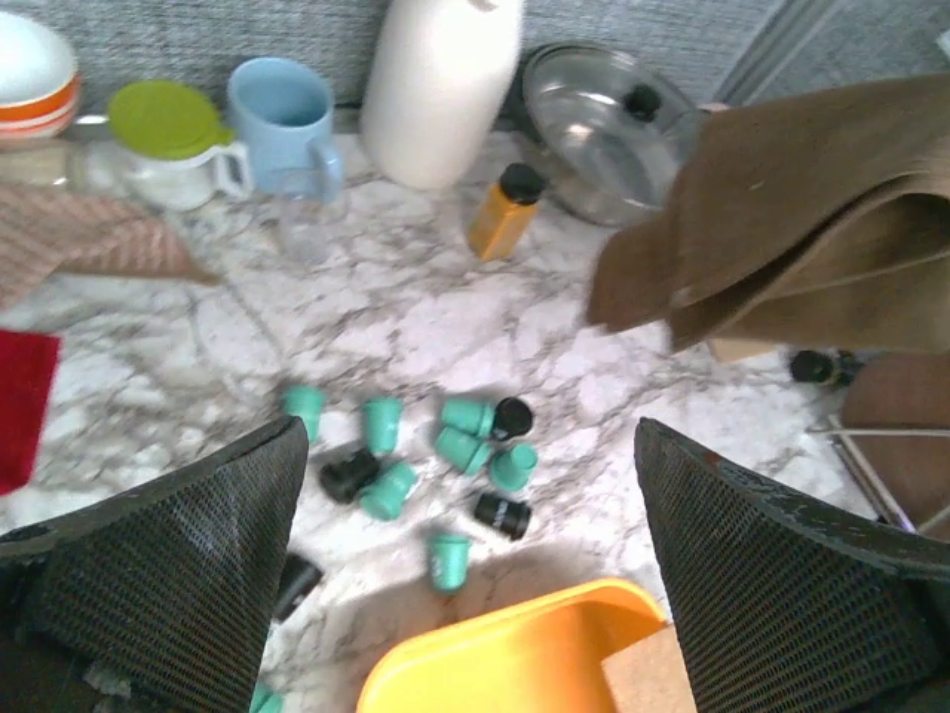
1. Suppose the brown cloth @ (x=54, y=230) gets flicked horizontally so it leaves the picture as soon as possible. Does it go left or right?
Left
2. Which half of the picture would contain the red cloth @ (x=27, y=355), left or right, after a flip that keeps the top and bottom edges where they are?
Right
